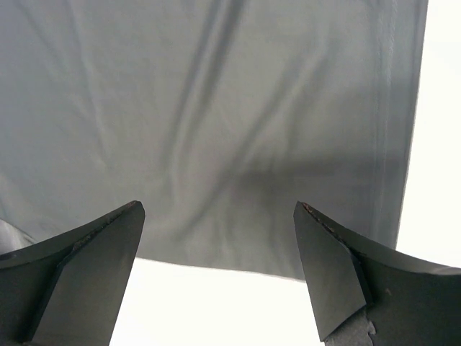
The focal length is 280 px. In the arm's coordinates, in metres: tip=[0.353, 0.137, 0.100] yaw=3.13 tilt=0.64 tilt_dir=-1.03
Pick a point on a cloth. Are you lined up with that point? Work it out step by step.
Cloth: at (216, 109)
Where the gripper would land if lowered straight down: (261, 163)
Gap right in the image ≈ -0.038 m
Gap up in the image ≈ 0.041 m
Image right, in the arm's axes = (cos(yaw), sin(yaw)) = (cos(3.13), sin(3.13)) = (-1.000, 0.012)
Image up, in the arm's axes = (-sin(yaw), cos(yaw)) = (-0.012, -1.000)
Move = gap right * image right + gap up * image up = -0.038 * (-1.000, 0.012) + 0.041 * (-0.012, -1.000) = (0.038, -0.041) m
Goal = tip + move = (0.353, 0.137) + (0.038, -0.041) = (0.391, 0.096) m
Distance to move = sqrt(0.038^2 + (-0.041)^2) = 0.056 m
Lined up (within 0.02 m)? 0.056 >= 0.02, so no
